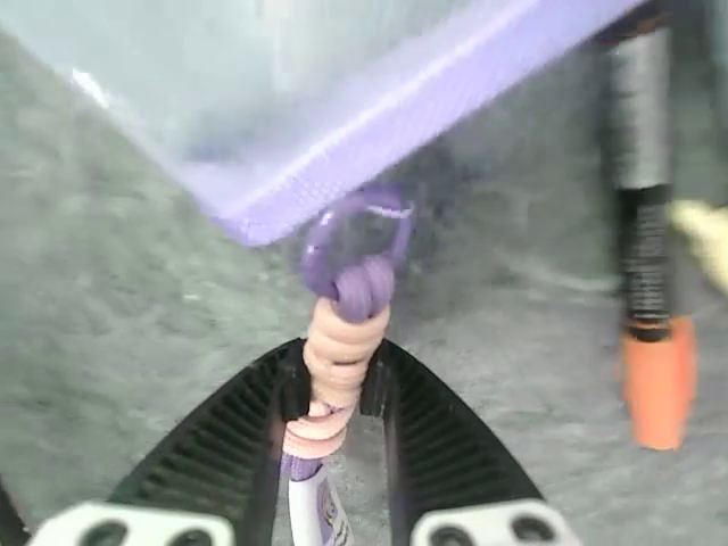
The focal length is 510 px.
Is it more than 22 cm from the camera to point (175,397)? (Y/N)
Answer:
N
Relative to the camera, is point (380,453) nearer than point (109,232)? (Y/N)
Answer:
N
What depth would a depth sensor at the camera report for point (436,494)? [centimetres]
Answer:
8.4 cm
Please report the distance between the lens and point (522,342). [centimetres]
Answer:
13.7 cm
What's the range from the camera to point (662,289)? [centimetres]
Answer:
12.4 cm
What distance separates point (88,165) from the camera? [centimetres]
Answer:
11.1 cm
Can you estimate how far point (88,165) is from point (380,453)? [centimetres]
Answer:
11.0 cm
